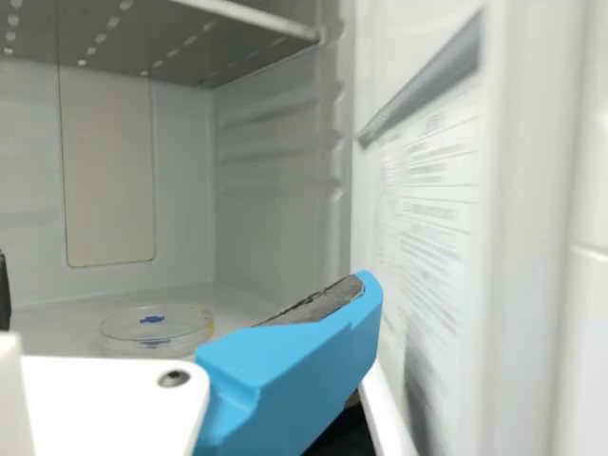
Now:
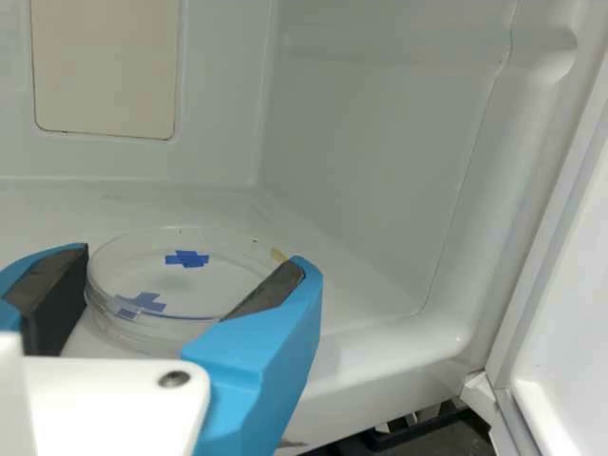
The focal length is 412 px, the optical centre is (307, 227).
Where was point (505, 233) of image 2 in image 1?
[337, 270]
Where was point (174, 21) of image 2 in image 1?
[151, 188]
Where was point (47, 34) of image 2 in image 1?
[74, 209]
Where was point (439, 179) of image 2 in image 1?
[308, 250]
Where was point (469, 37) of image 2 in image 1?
[305, 182]
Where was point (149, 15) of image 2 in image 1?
[135, 187]
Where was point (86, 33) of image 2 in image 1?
[98, 204]
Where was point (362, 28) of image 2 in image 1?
[261, 179]
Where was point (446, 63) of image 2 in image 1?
[299, 194]
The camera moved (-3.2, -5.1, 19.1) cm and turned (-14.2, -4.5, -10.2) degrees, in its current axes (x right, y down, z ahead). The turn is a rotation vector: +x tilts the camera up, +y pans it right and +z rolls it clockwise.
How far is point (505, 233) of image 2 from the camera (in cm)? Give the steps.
Match in image 1: (337, 270)
Lens distortion: small
Without the rotation = (337, 270) rotated by (14.2, 4.5, 10.2) degrees = (371, 175)
Parallax in x = 371 − 505 = -134 px
Pixels from centre = 371 − 307 = 64 px
Depth = (focal length × move right − pixels from centre × move ahead) / parallax = (412 × (-3.2) − 64 × 19.1) / (-134) = (-1318.4 − 1222.4) / (-134) = -2540.8 / (-134) = 19.0 cm
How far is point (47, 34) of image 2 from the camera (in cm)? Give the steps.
Match in image 1: (74, 209)
Lens distortion: small
Without the rotation = (74, 209) rotated by (14.2, 4.5, 10.2) degrees = (120, 67)
Parallax in x = 120 − 47 = 73 px
Pixels from centre = 120 − 307 = -187 px
Depth = (focal length × move right − pixels from centre × move ahead) / parallax = (412 × (-3.2) − (-187) × 19.1) / 73 = (-1318.4 − (-3571.7)) / 73 = 2253.3 / 73 = 30.9 cm
